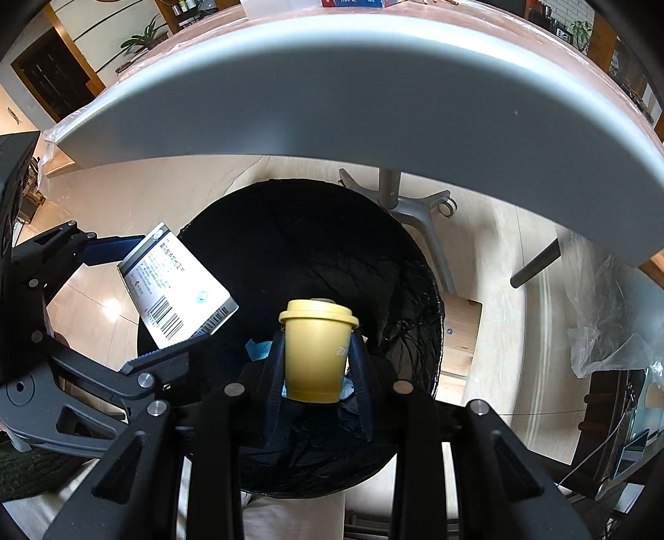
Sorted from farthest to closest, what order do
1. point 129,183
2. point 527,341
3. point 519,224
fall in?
point 129,183 > point 519,224 > point 527,341

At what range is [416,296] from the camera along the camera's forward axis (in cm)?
16.1

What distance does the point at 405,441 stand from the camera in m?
0.05

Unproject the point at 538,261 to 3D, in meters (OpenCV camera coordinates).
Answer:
(0.668, -0.035, 0.633)

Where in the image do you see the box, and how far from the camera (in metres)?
(176,286), 0.129 metres

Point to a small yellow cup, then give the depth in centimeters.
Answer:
(317, 353), 10.1 centimeters

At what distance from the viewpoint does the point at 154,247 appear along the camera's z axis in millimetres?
141

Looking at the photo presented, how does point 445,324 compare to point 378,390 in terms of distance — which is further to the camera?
point 445,324

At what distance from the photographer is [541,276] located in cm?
77.2

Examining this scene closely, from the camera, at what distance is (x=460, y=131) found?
0.04m

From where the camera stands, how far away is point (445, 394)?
328 mm

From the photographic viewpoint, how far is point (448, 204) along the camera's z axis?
87.0 centimetres

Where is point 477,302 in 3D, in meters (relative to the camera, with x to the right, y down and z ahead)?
(0.243, 0.052, 0.377)

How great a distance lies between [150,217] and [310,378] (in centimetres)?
131.3

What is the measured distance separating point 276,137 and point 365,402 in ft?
0.27

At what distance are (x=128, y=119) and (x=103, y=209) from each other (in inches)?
71.62

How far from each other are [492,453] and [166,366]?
0.12 metres

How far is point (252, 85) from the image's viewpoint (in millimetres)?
47
